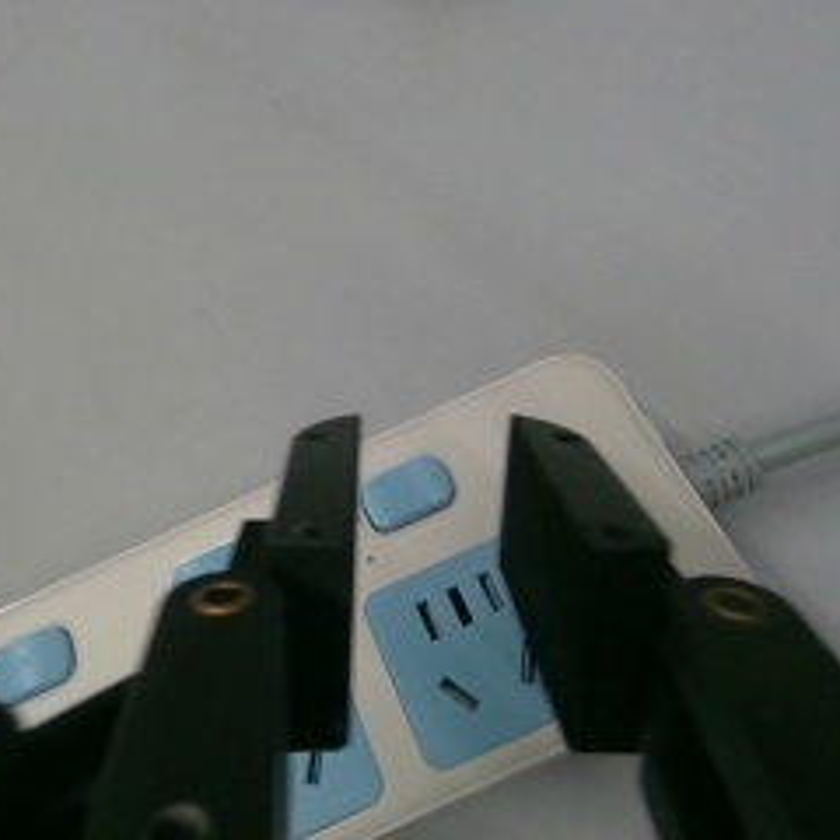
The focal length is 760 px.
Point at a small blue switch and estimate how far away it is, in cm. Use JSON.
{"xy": [407, 491], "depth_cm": 15.2}
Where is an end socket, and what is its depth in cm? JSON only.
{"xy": [470, 673], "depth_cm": 13.5}
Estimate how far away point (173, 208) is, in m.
0.24
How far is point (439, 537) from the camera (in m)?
0.15
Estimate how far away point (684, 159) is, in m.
0.21
